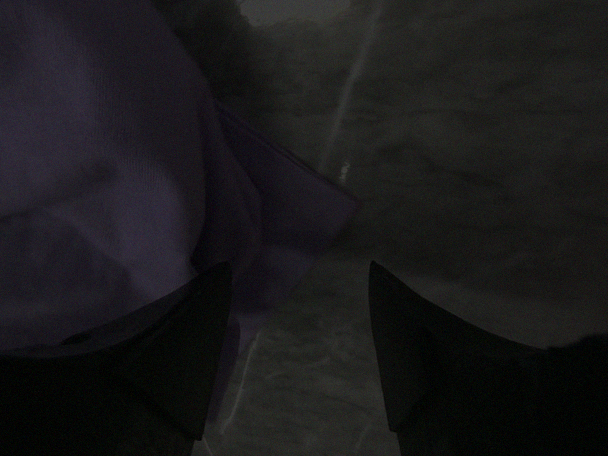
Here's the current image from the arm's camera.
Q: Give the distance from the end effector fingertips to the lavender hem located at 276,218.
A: 0.025 m
